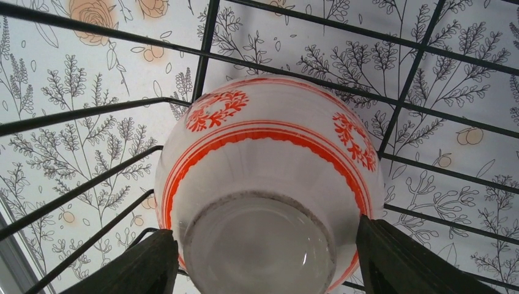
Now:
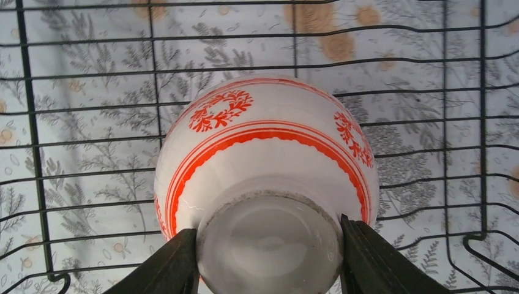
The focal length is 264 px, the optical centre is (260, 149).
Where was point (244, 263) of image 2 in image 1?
moved
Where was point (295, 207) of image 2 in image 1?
moved
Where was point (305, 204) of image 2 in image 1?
moved
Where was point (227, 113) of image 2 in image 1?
moved
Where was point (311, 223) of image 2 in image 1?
moved
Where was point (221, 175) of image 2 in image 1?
moved
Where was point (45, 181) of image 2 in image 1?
hidden
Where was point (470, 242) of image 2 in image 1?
out of view
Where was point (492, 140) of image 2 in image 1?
out of view
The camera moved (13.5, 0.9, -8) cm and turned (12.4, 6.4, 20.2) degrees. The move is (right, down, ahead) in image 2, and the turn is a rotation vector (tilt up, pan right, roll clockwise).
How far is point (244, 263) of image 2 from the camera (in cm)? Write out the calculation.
In image 1: it moved, so can't triangulate
Depth by eye ≈ 8.6 cm
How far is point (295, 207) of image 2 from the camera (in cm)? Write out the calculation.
In image 1: it moved, so can't triangulate
Depth by eye ≈ 8.0 cm
